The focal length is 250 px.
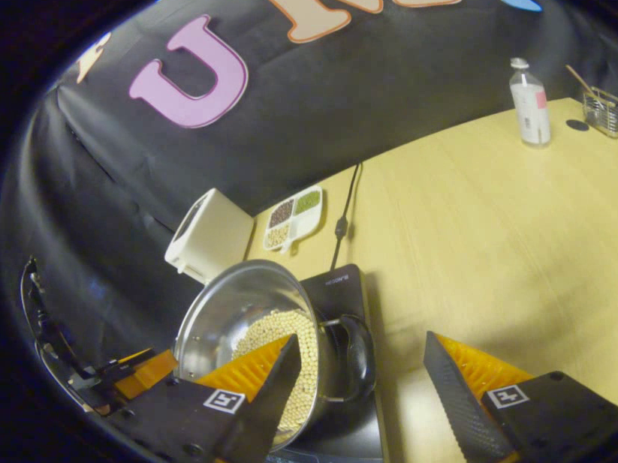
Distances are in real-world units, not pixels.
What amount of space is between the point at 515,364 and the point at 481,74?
1.877 feet

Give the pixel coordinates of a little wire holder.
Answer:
(604, 112)

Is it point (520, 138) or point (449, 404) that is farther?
point (520, 138)

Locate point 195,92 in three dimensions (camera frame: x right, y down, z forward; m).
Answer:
(-0.254, -0.319, 0.381)

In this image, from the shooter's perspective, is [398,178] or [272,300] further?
[398,178]

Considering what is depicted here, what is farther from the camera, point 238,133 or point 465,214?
point 238,133

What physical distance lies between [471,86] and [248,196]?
2.009 feet

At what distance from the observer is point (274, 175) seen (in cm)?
56.9

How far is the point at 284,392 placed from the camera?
10.5cm

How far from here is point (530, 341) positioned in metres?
0.141

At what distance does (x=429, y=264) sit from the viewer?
0.928 feet

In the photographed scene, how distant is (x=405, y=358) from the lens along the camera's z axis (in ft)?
0.738

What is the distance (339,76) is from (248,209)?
447 mm

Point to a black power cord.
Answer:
[342, 221]

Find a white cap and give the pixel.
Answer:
[520, 64]

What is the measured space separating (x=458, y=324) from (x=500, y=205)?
0.655ft

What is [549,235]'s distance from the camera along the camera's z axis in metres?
0.187

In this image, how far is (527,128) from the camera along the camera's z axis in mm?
243

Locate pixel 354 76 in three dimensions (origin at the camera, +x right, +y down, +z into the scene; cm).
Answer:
(6.6, -33.6, 36.9)

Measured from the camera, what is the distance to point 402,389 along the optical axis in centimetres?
20.0
